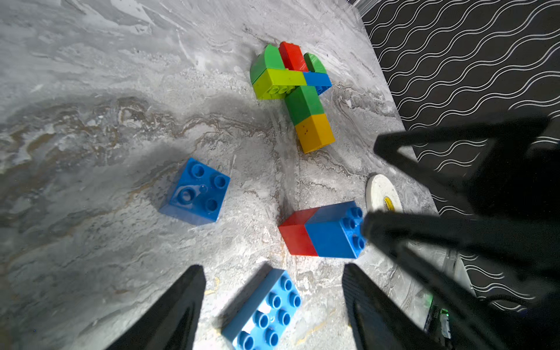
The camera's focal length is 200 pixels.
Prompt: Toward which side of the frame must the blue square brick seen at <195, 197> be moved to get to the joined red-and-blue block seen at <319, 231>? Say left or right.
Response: right

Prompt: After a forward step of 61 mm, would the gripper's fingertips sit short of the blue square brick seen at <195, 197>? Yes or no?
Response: no

